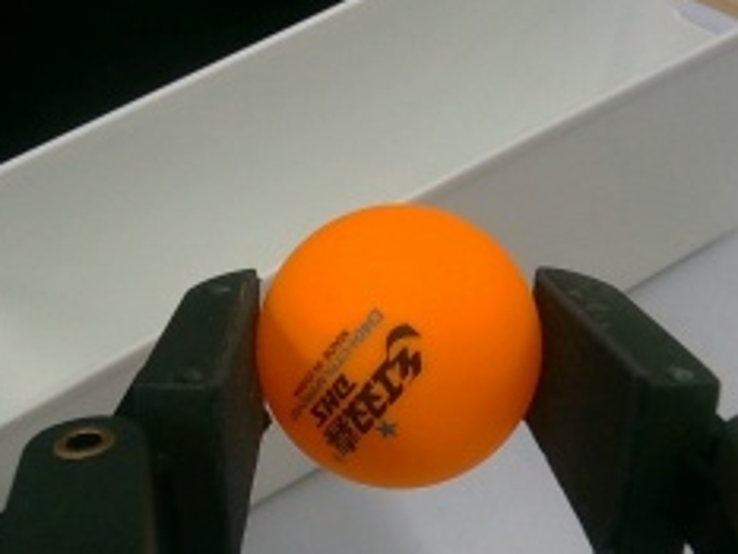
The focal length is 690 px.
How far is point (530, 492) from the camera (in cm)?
21.1
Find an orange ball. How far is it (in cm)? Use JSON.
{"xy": [397, 333], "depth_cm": 8.8}
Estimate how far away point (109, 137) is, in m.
0.216
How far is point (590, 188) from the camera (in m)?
0.189
